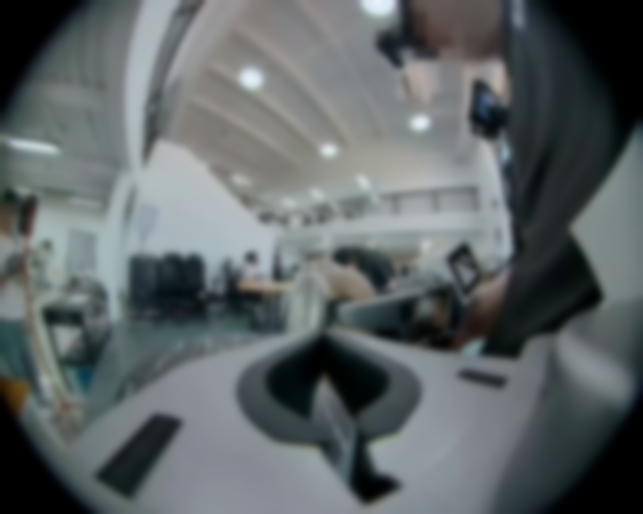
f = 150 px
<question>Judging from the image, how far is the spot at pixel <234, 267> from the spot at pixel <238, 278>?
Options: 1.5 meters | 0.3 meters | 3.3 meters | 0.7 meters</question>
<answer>0.7 meters</answer>
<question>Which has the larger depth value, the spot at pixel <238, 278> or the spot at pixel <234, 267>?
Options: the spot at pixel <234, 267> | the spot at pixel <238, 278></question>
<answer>the spot at pixel <234, 267></answer>
